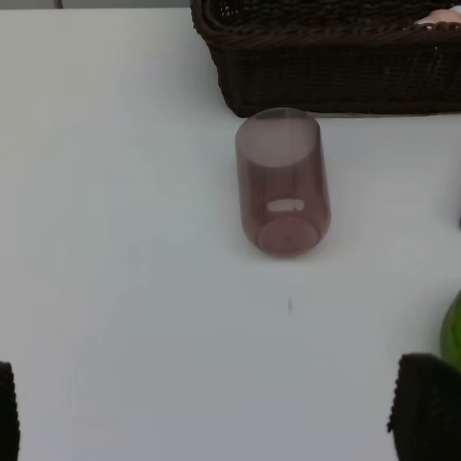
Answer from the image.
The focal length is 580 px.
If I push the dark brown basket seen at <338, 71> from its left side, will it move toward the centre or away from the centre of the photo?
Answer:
away from the centre
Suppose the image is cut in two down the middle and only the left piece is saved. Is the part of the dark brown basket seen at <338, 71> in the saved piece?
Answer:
no
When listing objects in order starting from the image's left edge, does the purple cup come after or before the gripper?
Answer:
after
